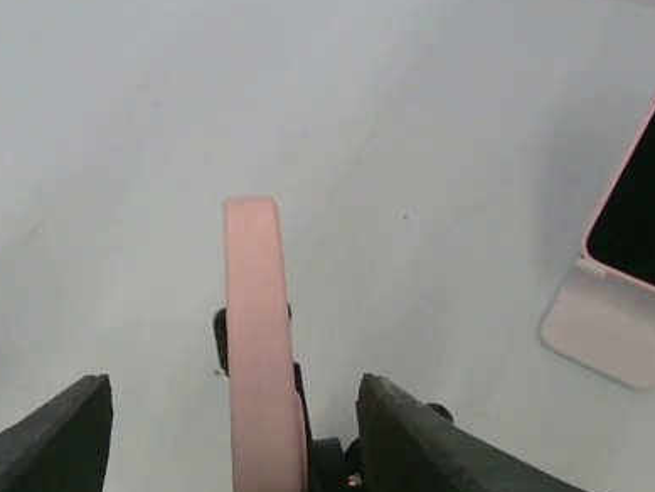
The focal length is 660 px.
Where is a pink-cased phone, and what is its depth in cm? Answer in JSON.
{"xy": [270, 469], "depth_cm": 11.5}
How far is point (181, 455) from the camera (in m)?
0.387
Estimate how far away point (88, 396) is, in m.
0.132
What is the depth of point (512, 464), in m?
0.094
